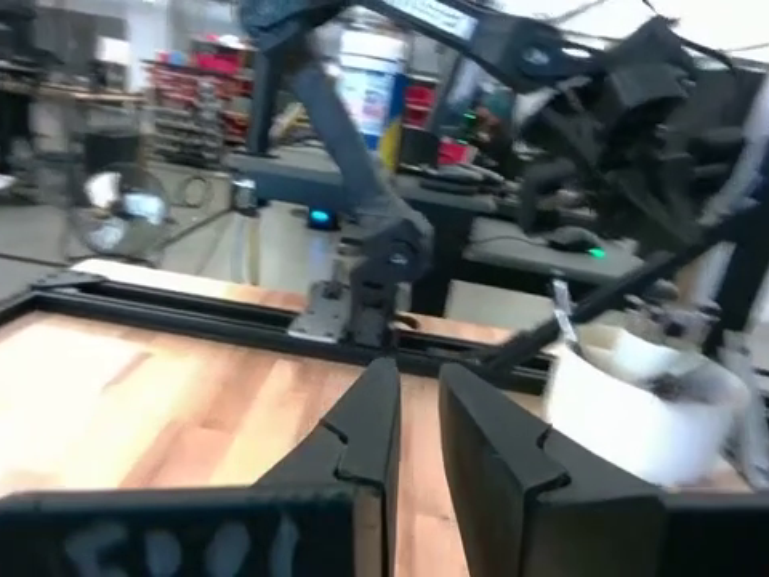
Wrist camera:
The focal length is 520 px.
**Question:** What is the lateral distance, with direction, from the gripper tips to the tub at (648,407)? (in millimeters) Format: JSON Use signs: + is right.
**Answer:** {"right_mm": 193}

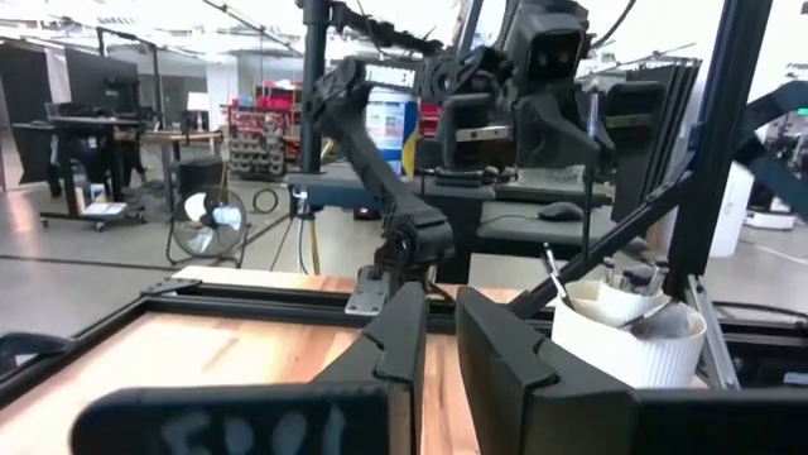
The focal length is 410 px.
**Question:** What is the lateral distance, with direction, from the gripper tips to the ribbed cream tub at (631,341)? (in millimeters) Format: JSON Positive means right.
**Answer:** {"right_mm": 201}

